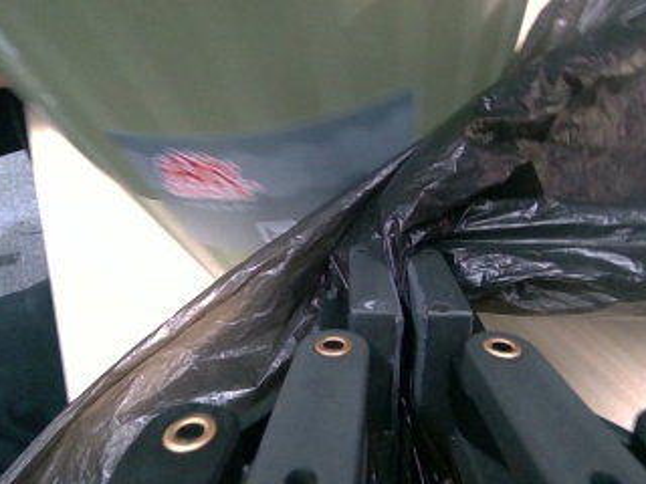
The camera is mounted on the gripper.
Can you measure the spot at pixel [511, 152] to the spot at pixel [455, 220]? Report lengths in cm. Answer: 2.3cm
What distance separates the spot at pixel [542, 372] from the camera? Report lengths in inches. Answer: 2.4in
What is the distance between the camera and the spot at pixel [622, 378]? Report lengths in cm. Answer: 16.7cm
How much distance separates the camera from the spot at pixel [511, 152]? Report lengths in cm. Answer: 10.5cm
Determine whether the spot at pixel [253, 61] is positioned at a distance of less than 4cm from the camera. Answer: no
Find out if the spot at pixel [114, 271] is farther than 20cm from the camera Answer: yes
